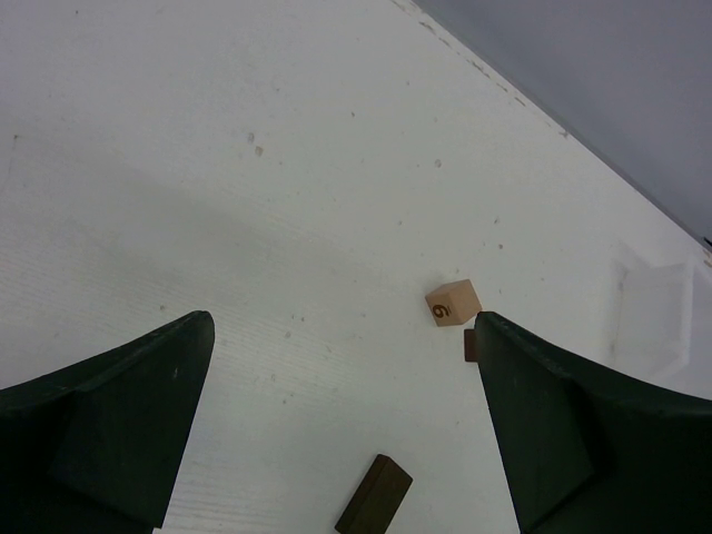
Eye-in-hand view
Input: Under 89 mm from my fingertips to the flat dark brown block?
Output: No.
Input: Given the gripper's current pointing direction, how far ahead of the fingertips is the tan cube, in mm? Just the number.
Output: 139
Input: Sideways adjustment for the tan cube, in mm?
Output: right by 84
